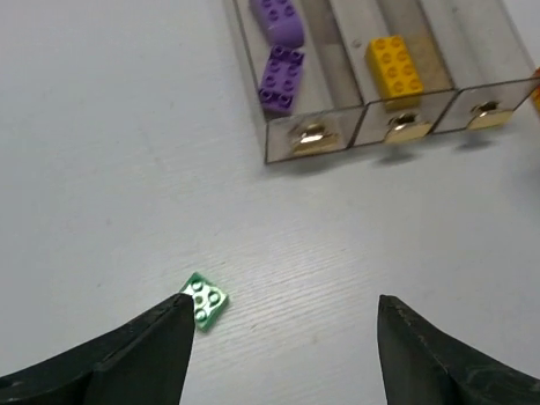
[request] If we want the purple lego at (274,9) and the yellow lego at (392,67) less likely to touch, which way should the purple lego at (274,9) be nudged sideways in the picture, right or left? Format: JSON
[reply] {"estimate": "left"}
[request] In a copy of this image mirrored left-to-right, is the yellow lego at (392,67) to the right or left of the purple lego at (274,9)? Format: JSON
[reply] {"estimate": "left"}
